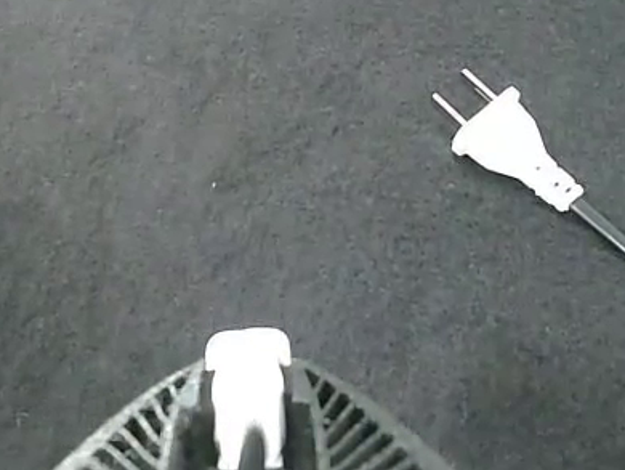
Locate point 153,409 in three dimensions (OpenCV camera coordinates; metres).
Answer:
(-0.026, 0.028, 0.115)

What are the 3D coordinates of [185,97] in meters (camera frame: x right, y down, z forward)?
(-0.044, -0.048, 0.257)

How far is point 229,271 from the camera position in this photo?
0.223 metres

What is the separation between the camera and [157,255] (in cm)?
23.0

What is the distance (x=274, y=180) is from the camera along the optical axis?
0.236 meters

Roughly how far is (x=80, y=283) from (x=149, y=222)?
1.15 inches

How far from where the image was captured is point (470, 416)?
0.193 m

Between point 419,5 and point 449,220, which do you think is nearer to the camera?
point 449,220

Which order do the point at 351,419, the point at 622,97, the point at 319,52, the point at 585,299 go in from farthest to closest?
the point at 319,52, the point at 622,97, the point at 585,299, the point at 351,419

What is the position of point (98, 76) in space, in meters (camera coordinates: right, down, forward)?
(-0.078, -0.057, 0.267)

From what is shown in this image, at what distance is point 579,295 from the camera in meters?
0.204

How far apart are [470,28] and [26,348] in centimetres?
17.7

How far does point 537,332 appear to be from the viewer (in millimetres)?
201

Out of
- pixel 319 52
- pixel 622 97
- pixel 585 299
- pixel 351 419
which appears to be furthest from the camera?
pixel 319 52

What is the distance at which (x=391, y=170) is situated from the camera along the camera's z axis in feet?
0.757

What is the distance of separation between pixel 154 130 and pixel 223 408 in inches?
5.96

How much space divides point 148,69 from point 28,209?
0.215 feet

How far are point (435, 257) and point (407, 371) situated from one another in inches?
1.40

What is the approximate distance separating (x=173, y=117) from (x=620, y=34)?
0.148 meters

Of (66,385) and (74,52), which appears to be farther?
(74,52)

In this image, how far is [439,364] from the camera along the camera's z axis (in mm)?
201

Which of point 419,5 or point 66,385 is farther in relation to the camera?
point 419,5

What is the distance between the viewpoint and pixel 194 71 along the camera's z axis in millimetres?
261
